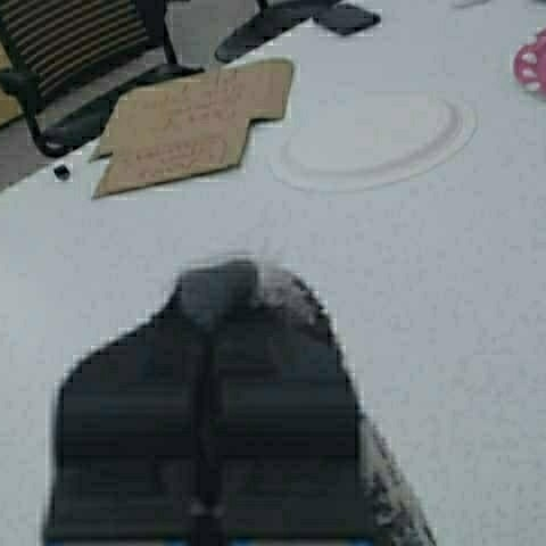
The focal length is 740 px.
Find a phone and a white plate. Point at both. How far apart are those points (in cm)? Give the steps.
Phone: at (344, 19), depth ≈ 103.8 cm
White plate: at (372, 141), depth ≈ 73.4 cm
Difference in the image plane ≈ 22.2 cm
Depth difference = 103.8 − 73.4 = 30.4 cm
Distance = √(difference in the image plane² + depth difference²) = √(22.2² + 30.4²) = 37.6 cm
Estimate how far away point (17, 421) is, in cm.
55.0
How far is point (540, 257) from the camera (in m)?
0.52
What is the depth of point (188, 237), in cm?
69.6
